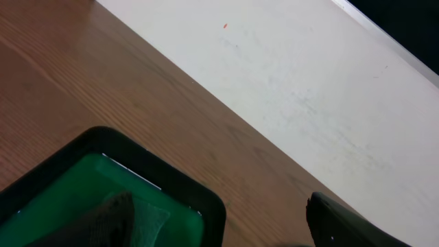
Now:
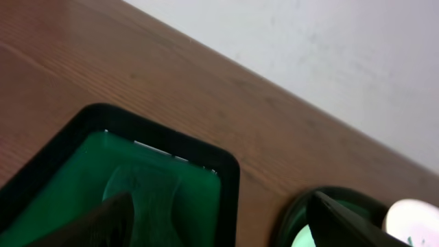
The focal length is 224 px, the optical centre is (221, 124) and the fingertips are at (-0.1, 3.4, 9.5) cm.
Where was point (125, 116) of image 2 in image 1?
[126, 144]
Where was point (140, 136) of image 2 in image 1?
[134, 164]
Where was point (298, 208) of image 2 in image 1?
out of view
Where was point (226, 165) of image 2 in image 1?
[211, 207]
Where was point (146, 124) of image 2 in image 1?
[144, 154]
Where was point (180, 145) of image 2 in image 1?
[171, 180]
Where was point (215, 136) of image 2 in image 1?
[203, 177]
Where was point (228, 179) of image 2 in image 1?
[212, 223]
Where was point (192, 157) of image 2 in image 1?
[180, 194]
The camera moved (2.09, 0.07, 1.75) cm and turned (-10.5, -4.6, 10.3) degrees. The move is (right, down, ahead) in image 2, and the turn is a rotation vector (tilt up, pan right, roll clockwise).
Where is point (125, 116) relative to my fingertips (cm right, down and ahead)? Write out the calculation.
Match in image 1: (126, 144)
Lens distortion: small
With the camera's turn undone = (126, 144) rotated by (10.5, 4.6, -10.3) degrees = (148, 118)
Parallax in x = 148 - 125 = 23 px
Pixels from centre = 148 - 221 = -73 px
Depth = (focal length * move right - pixels from centre * move ahead) / parallax = (224 * 2.09 - (-73) * 1.75) / 23 = (468.16 - (-127.75)) / 23 = 595.91 / 23 = 25.9 cm
Right of the camera = (x - centre x) * depth / focal length = (125 - 221) * 25.9 / 224 = -11.1 cm
Down from the camera = (y - centre y) * depth / focal length = (116 - 124) * 25.9 / 224 = -0.9 cm
Offset = (right, down, depth) - fingertips = (-11.1, -0.9, 25.9) - (-0.1, 3.4, 9.5) = (-11.0, -4.3, 16.4) cm
Would closing now pinch that exact spot? no
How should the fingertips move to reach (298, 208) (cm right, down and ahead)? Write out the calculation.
Match in image 1: out of view, so can't triangulate
Depth by eye ≈ 30.6 cm
Right of the camera = (x - centre x) * depth / focal length = (298 - 221) * 30.6 / 224 = 10.5 cm
Down from the camera = (y - centre y) * depth / focal length = (208 - 124) * 30.6 / 224 = 11.5 cm
Offset = (right, down, depth) - fingertips = (10.5, 11.5, 30.6) - (-0.1, 3.4, 9.5) = (10.6, 8.1, 21.1) cm
Would closing now pinch that exact spot? no
